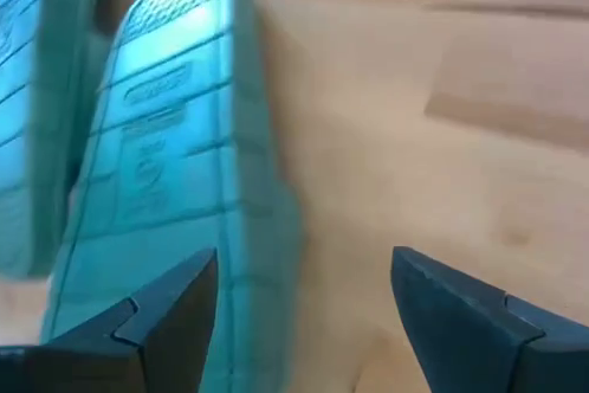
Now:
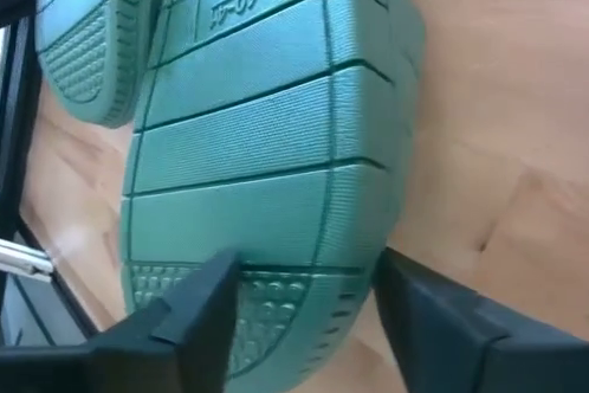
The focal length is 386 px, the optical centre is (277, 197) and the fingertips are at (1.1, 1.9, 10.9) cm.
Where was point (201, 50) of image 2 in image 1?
[116, 237]
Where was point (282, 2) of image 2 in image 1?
[186, 215]
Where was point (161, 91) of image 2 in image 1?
[78, 263]
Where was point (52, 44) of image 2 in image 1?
out of view
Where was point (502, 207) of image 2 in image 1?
[365, 354]
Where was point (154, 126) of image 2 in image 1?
[72, 294]
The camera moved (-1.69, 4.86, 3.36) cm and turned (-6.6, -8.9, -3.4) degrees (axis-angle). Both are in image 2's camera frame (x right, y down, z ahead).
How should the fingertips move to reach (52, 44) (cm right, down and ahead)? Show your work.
In image 1: out of view, so can't triangulate
Depth by eye ≈ 19.7 cm
Right of the camera = (x - centre x) * depth / focal length = (52 - 277) * 19.7 / 386 = -11.5 cm
Down from the camera = (y - centre y) * depth / focal length = (44 - 197) * 19.7 / 386 = -7.8 cm
Offset = (right, down, depth) - fingertips = (-11.5, -7.8, 19.7) - (1.1, 1.9, 10.9) = (-12.6, -9.7, 8.8) cm
Would closing now pinch that exact spot? no
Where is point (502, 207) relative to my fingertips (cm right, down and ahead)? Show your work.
In image 1: (365, 354)
Lens distortion: small
Without the rotation = (365, 354) rotated by (6.6, 8.9, 3.4) degrees = (417, 317)
Parallax in y = 317 - 207 = 110 px
Pixels from centre = 317 - 197 = 120 px
Depth = (focal length * move down - pixels from centre * move ahead) / parallax = (386 * 4.86 - 120 * 3.36) / 110 = (1875.96 - 403.2) / 110 = 1472.76 / 110 = 13.4 cm
Right of the camera = (x - centre x) * depth / focal length = (502 - 277) * 13.4 / 386 = 7.8 cm
Down from the camera = (y - centre y) * depth / focal length = (207 - 197) * 13.4 / 386 = 0.3 cm
Offset = (right, down, depth) - fingertips = (7.8, 0.3, 13.4) - (1.1, 1.9, 10.9) = (6.7, -1.6, 2.5) cm
Would closing now pinch that exact spot? no
